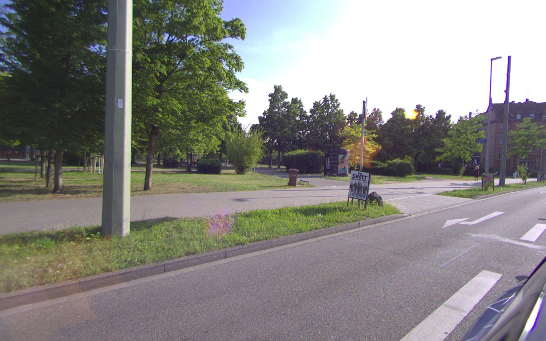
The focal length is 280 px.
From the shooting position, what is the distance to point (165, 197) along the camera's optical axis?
9193mm

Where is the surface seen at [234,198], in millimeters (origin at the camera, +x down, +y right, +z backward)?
(1027, -1194, -9628)

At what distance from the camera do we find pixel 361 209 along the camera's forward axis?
8.61 m

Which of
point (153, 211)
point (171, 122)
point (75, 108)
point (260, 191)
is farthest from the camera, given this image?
point (260, 191)

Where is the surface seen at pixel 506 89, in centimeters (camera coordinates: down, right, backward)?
(-655, 2063, -2456)

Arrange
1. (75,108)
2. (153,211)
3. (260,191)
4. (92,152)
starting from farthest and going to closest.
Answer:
(92,152) > (260,191) > (75,108) > (153,211)

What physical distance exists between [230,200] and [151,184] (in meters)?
6.27

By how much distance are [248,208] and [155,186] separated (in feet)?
22.1

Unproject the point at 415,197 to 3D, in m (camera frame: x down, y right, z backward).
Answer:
(1.34, 6.71, -12.96)

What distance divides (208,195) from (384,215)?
5.78m

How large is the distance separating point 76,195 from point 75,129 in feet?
6.66

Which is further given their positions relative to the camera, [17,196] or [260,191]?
[260,191]

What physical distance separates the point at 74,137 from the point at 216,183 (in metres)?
7.06

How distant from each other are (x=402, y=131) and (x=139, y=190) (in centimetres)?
5559

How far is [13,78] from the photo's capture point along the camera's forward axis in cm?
788

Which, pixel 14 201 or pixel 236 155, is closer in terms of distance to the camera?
pixel 14 201

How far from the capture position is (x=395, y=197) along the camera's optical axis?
12.6m

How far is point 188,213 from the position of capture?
22.7 feet

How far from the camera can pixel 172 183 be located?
14458 millimetres

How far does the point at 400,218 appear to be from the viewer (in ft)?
27.4

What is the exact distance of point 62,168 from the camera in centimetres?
954

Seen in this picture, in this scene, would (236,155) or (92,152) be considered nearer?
(236,155)

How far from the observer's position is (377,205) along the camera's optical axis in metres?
9.47
